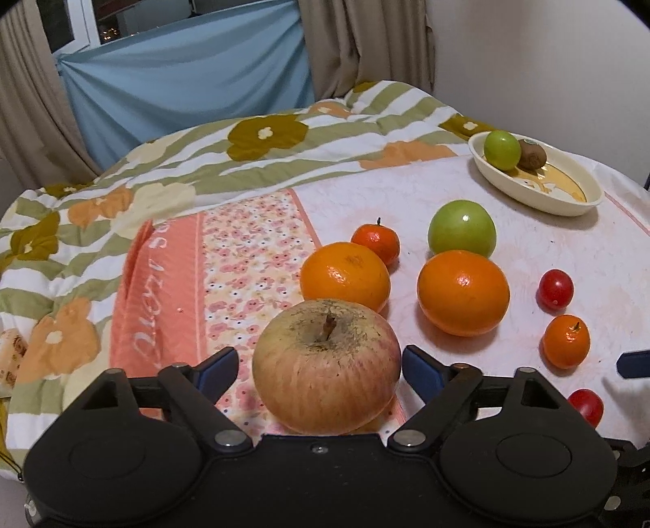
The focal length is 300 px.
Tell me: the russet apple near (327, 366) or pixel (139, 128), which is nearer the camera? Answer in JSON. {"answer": "russet apple near (327, 366)"}
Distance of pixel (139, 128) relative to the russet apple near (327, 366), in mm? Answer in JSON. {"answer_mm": 1524}
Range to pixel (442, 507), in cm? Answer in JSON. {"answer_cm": 4.0}
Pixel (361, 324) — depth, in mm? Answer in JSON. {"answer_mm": 127}
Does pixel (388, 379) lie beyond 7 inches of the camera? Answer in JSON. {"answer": false}
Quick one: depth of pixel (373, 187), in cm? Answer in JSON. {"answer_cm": 32.5}
